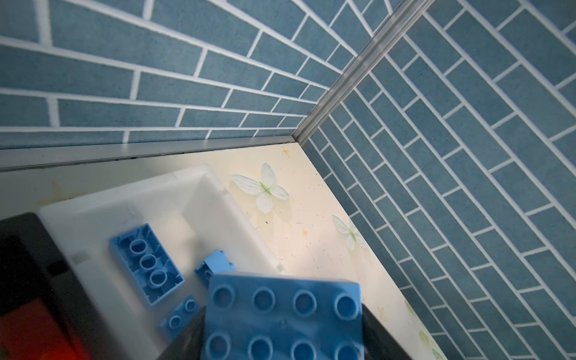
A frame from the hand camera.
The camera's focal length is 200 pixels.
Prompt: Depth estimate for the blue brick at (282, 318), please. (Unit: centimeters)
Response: 7 cm

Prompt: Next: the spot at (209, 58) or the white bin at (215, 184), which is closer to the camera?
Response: the white bin at (215, 184)

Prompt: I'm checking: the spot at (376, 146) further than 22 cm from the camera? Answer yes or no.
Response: yes

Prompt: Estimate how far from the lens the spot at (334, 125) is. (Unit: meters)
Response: 0.54 m

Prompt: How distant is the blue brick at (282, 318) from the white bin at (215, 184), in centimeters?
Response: 15 cm

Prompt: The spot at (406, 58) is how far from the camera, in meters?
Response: 0.42 m

